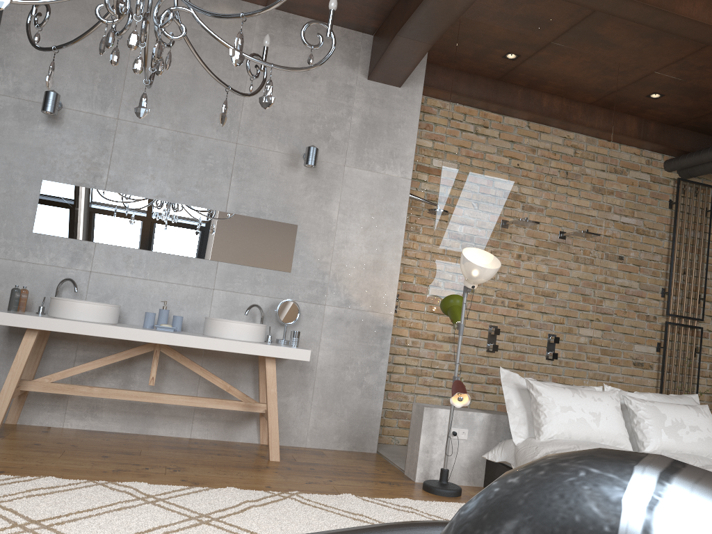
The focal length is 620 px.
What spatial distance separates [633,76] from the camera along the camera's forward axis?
5011mm

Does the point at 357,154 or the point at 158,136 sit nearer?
the point at 158,136

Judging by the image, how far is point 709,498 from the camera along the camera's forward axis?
0.34 metres

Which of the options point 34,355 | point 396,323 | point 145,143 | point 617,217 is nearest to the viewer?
point 34,355

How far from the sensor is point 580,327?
4.74m

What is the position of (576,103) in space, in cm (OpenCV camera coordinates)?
(174, -128, 485)

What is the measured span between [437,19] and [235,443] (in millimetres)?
3311

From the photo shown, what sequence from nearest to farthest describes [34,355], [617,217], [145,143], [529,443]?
1. [529,443]
2. [34,355]
3. [145,143]
4. [617,217]

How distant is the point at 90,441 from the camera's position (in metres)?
4.01

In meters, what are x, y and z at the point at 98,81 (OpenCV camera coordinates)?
(-1.87, -1.35, 4.49)

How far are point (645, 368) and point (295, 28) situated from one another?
387cm

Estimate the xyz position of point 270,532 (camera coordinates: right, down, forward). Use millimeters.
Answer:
(-376, 1171, 2721)

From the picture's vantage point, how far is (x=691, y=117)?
515 cm

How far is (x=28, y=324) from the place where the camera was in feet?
12.3

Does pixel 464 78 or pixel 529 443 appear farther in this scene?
pixel 464 78

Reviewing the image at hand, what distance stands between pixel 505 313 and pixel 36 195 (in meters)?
3.47

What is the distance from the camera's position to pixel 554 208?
4.74 meters

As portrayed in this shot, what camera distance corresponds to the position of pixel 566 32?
4.64 metres

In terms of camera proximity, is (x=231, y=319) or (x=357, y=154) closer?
(x=231, y=319)

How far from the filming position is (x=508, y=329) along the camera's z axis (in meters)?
4.57

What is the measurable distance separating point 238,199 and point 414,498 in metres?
2.49

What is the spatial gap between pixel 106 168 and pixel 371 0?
90.7 inches

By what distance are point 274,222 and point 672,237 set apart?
127 inches
